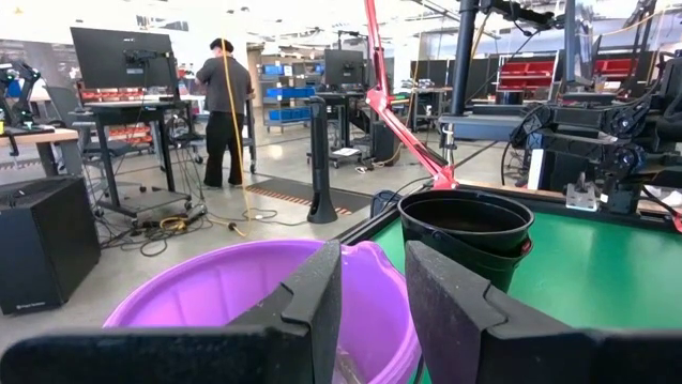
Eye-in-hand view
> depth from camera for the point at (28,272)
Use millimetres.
approximately 1730 mm
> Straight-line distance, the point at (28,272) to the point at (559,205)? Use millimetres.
approximately 2293 mm
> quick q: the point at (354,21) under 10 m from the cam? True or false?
true
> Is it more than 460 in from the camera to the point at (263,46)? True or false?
false
